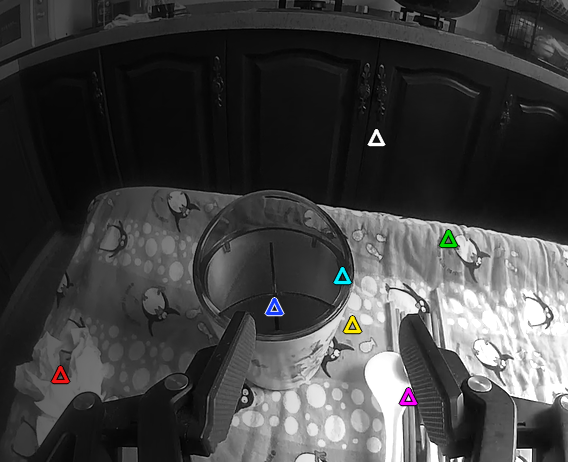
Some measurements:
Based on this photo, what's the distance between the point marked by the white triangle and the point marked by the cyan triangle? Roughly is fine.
It comes to 30 in.

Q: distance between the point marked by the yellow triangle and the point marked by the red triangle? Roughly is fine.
About 13 in, straight-line.

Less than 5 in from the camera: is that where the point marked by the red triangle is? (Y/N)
N

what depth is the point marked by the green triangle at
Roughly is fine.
The depth is 15 in.

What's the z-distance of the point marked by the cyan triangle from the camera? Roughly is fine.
About 10 in from the camera.

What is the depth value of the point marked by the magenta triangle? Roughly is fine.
10 in, roughly.

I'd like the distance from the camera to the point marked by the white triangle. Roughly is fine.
I'd estimate 35 in.

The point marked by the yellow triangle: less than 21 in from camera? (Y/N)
Y

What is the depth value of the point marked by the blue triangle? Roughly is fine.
Around 10 in.

